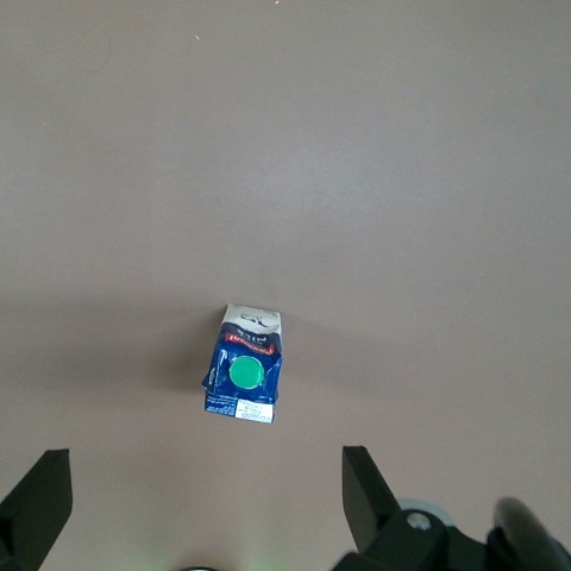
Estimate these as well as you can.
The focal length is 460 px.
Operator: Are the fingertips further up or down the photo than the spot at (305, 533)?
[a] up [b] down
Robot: [a] up
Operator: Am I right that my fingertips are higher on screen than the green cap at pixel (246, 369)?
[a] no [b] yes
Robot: [a] no
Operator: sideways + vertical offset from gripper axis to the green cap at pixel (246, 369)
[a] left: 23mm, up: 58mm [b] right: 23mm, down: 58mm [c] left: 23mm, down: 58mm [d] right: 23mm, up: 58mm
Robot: [b] right: 23mm, down: 58mm
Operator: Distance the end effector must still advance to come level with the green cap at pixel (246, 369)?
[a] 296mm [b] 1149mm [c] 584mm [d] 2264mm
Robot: [a] 296mm
